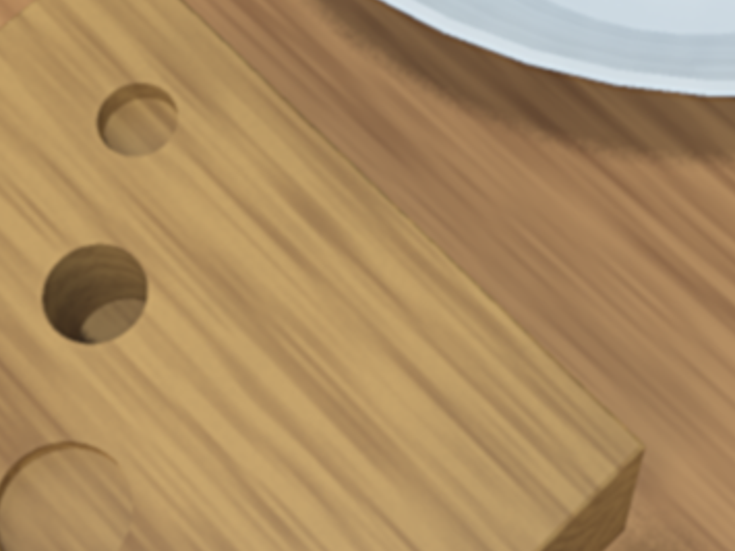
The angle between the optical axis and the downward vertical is 20 deg.
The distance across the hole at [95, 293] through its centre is 0.013 m.
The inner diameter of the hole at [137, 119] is 0.010 m.
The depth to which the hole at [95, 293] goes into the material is 0.021 m.
